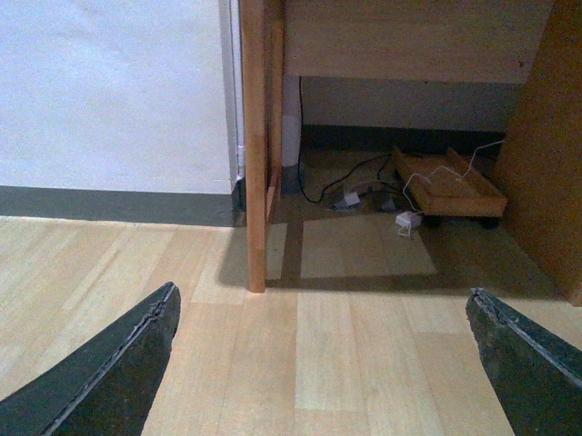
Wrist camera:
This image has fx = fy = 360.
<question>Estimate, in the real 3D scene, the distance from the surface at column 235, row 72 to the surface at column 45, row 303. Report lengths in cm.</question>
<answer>73 centimeters</answer>
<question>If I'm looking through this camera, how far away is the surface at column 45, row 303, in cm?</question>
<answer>81 centimeters</answer>
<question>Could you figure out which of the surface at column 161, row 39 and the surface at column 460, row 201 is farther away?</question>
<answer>the surface at column 460, row 201</answer>
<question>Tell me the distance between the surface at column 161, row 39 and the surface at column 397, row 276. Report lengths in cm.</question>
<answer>85 centimeters</answer>
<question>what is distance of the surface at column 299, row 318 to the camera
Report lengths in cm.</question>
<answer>78 centimeters</answer>
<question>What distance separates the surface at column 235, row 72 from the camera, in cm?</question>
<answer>97 centimeters</answer>
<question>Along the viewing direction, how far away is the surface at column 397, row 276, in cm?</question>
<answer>91 centimeters</answer>
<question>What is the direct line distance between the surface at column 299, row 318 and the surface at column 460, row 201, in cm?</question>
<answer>63 centimeters</answer>
